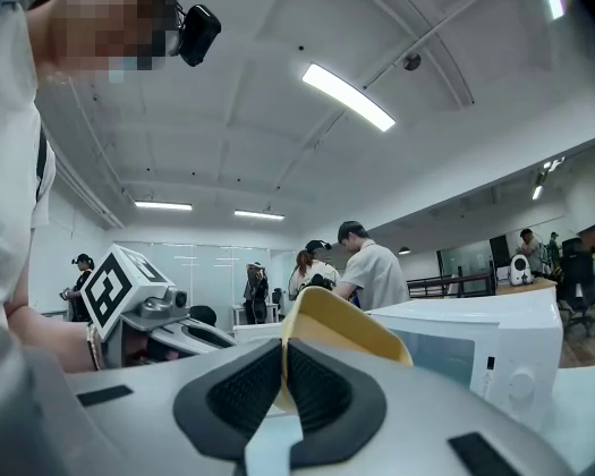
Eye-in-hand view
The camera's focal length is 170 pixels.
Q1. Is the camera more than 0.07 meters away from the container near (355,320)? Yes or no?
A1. yes

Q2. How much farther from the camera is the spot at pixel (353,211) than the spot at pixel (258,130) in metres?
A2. approximately 1.05 meters

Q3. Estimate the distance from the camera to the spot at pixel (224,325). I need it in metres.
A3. approximately 3.84 meters

